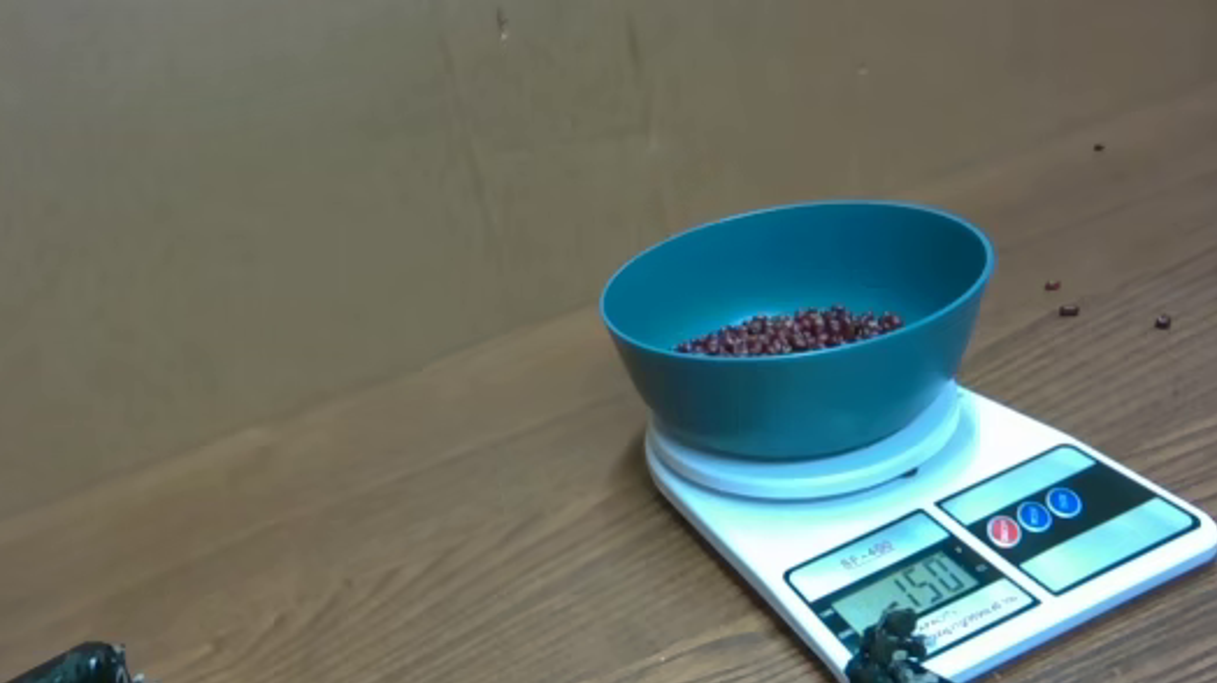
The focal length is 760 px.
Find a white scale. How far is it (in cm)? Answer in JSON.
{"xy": [1055, 540], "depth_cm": 28.0}
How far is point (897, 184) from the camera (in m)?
0.675
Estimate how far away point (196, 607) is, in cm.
42.0
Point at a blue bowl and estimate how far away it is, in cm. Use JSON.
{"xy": [797, 328], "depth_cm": 39.3}
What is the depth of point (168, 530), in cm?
50.5
